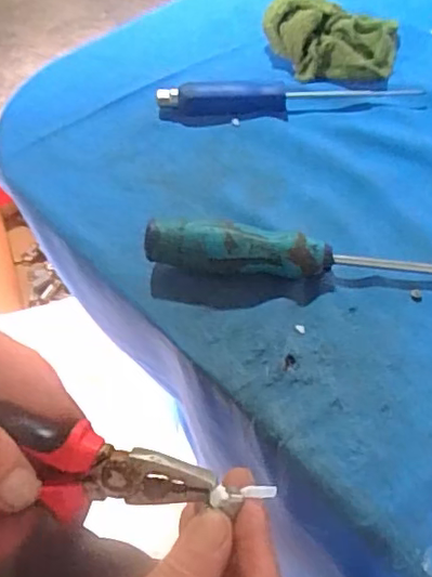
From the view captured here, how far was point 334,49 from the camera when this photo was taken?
18.51 inches

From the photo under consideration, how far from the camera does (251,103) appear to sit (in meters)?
0.459

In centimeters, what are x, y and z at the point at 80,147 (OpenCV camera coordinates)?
(-9.2, -9.6, 45.5)

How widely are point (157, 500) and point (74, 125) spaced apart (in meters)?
0.288

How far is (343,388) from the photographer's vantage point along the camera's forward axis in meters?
0.328

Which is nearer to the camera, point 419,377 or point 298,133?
point 419,377

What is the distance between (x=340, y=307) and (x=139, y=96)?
234 mm

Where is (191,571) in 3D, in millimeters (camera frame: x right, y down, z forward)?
(-11, 123, 262)

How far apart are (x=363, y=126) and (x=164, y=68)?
16.0 cm

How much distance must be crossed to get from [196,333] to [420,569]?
0.569ft

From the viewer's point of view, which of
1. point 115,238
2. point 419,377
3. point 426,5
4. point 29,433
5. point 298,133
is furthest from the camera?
point 426,5

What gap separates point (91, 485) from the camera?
293 millimetres

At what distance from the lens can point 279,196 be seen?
413 millimetres

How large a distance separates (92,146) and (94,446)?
0.240 metres

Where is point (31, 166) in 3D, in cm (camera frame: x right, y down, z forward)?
(-12.2, -8.1, 44.6)

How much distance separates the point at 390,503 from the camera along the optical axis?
0.288m

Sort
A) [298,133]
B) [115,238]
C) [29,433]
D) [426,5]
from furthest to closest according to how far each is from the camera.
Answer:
1. [426,5]
2. [298,133]
3. [115,238]
4. [29,433]

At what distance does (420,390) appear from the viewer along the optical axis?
32.4 cm

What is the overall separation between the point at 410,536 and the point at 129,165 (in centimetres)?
30.3

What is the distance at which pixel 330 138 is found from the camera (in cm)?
44.3

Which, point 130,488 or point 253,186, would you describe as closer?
point 130,488

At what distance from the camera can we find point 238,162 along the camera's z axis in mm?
435

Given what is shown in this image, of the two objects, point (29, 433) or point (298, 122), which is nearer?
point (29, 433)
